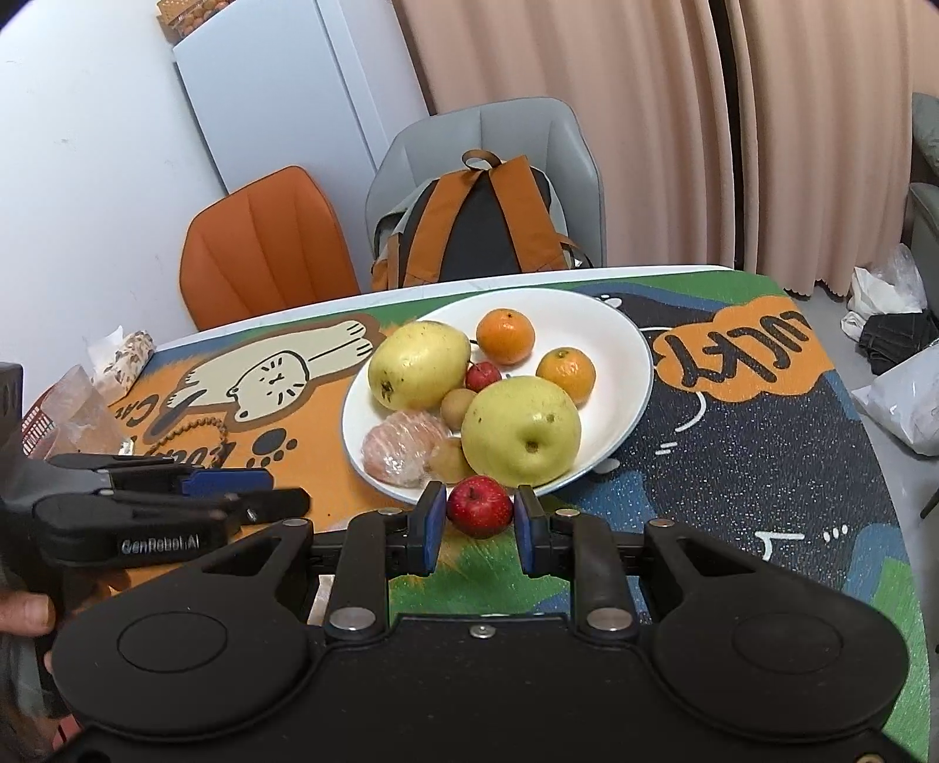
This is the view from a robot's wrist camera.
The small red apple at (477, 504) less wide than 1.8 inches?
yes
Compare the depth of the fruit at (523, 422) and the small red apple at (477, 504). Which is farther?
the fruit
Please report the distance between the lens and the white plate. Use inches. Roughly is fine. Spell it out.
thirteen inches
